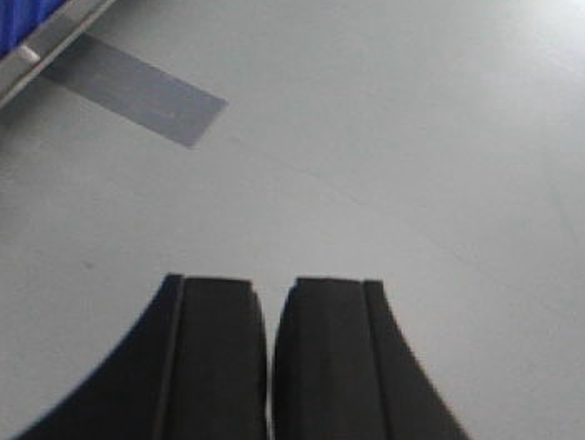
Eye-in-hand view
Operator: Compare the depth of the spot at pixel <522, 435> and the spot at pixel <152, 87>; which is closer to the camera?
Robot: the spot at pixel <522, 435>
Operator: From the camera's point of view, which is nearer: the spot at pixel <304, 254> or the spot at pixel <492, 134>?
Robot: the spot at pixel <304, 254>
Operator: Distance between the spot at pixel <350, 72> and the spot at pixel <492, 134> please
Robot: 0.31 m
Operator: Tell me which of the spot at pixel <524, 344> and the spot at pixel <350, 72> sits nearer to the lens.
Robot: the spot at pixel <524, 344>
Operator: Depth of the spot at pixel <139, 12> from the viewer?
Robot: 1.60 m
